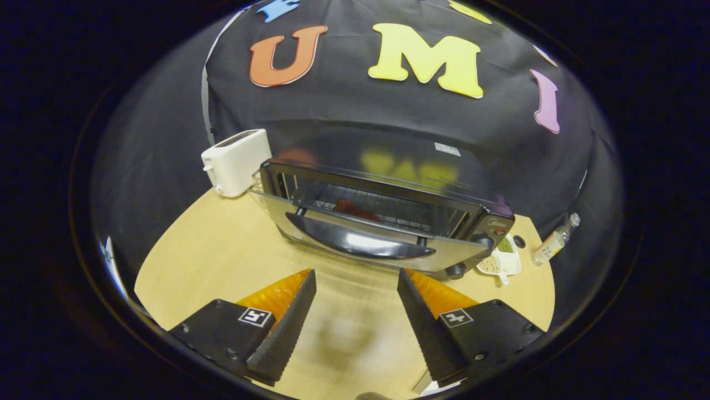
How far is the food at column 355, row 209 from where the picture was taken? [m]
I'd say 0.323 m.
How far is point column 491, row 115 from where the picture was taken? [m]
I'd say 0.377 m.
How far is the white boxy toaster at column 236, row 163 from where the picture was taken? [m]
I'd say 0.390 m.
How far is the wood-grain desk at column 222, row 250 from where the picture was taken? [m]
I'd say 0.291 m.
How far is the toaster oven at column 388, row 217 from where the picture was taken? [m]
I'd say 0.340 m.
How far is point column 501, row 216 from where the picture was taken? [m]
I'd say 0.152 m.
